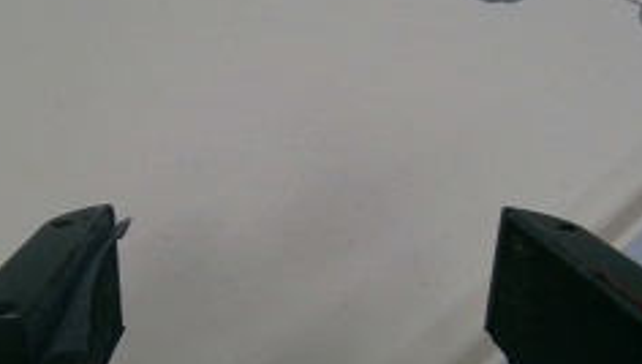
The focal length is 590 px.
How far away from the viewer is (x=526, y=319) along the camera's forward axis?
0.091 meters

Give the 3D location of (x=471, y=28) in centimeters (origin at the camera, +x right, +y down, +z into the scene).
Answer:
(4.7, -4.9, 19.8)

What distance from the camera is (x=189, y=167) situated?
0.528 ft

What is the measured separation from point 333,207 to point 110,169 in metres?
0.062

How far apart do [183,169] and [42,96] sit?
0.051 meters

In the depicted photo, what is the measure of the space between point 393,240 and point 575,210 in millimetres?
50

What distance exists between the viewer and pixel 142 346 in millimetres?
133

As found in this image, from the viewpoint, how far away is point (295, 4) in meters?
0.198

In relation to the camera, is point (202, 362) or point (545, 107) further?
point (545, 107)

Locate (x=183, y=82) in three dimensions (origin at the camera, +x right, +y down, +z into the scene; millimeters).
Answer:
(-42, -30, 177)

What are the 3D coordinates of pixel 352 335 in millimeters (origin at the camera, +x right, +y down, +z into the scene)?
(7, 37, 140)

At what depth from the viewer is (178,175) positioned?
15.9 centimetres

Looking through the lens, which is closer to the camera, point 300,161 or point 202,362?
point 202,362

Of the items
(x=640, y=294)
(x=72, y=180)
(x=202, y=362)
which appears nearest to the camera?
(x=640, y=294)

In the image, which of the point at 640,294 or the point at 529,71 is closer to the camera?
the point at 640,294

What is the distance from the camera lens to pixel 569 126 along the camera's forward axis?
0.592ft

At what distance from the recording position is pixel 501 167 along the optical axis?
0.560ft

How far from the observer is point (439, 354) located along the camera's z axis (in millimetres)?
140

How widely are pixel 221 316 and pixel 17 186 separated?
6.8cm

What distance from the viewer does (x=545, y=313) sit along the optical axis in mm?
87

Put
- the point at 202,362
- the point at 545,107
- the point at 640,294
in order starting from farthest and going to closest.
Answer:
the point at 545,107 > the point at 202,362 > the point at 640,294

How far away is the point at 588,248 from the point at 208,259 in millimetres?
90
